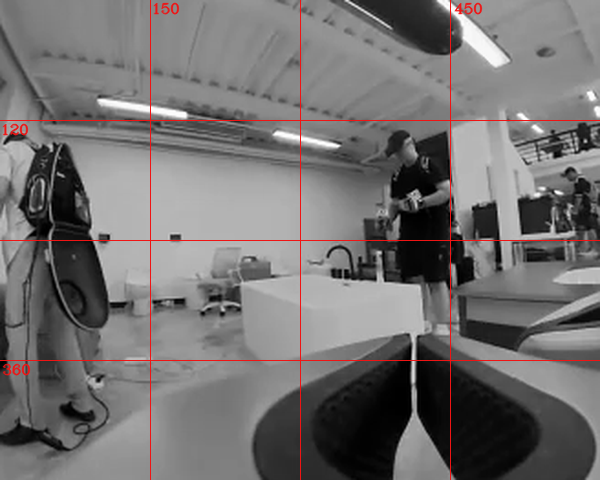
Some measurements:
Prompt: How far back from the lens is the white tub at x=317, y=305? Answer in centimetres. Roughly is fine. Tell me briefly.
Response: About 156 cm.

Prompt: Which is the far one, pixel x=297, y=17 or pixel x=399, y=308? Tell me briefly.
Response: Pixel x=297, y=17 is the more distant one.

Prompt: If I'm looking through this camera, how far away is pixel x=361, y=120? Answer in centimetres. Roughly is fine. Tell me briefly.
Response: Looks like 463 cm.

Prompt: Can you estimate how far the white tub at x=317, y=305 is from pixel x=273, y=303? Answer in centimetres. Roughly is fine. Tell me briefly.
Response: It's about 53 cm.

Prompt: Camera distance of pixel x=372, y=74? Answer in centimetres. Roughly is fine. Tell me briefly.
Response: The camera is 318 cm from pixel x=372, y=74.

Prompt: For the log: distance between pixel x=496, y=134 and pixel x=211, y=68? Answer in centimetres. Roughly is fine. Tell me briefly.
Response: 401 cm or so.

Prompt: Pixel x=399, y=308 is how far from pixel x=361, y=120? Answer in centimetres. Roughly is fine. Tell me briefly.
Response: Roughly 398 cm in a straight line.

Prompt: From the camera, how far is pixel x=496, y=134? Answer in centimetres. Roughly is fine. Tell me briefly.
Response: Roughly 305 cm from the viewpoint.

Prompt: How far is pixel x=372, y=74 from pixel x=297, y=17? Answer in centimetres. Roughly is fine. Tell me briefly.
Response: They're about 137 cm apart.

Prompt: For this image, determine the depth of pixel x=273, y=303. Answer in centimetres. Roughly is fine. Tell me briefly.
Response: 201 cm from the camera.

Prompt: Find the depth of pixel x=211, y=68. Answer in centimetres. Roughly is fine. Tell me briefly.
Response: Estimated at 333 cm.

